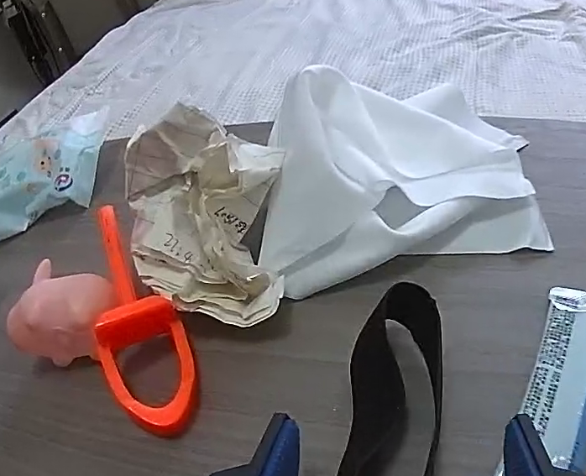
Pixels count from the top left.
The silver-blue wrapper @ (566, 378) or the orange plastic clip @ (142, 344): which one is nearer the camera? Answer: silver-blue wrapper
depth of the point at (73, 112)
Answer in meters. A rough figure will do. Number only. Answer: 0.68
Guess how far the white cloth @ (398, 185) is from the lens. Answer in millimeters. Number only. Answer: 190
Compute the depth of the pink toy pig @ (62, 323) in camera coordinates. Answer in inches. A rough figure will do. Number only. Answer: 7
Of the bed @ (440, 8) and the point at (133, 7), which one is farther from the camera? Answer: point at (133, 7)
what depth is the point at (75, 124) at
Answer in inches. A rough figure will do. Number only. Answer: 12
